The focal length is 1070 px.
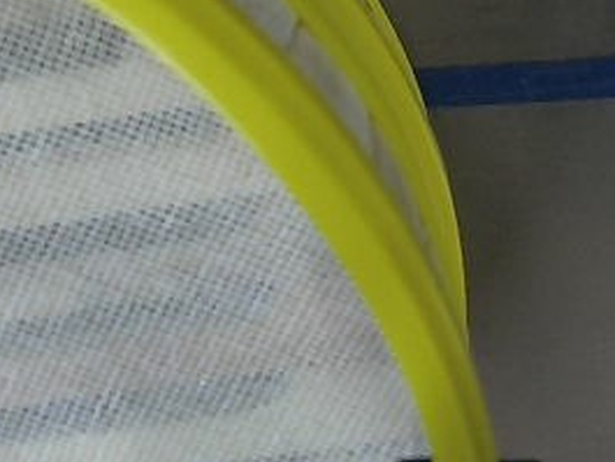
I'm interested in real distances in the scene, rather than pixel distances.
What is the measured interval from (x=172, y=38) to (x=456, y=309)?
5.3 cm

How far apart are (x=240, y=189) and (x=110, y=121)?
20mm

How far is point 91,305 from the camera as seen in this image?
0.158 m

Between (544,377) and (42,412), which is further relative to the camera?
(544,377)

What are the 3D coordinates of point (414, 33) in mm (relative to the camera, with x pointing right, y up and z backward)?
(25, 46, -244)

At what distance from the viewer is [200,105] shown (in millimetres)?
143

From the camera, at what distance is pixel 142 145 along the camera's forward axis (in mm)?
148

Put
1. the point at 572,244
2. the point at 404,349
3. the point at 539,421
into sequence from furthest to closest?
the point at 539,421
the point at 572,244
the point at 404,349

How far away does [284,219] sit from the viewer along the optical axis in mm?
148

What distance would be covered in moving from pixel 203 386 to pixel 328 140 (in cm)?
5.9

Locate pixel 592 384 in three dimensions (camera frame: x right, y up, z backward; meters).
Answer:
(0.075, -0.040, -0.280)

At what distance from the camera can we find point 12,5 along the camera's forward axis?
0.141 meters

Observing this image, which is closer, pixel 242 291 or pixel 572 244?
pixel 242 291

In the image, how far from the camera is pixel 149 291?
157 mm

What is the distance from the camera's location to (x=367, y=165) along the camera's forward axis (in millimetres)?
120

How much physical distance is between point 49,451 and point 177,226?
42 millimetres

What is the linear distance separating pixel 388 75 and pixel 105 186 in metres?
0.049

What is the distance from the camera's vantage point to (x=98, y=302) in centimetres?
15.8

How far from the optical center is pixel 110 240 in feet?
0.506

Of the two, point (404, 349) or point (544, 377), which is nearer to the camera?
point (404, 349)

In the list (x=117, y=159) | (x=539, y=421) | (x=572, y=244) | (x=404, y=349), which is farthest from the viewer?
(x=539, y=421)

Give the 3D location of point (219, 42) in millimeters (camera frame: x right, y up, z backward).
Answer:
(-9, 19, -110)
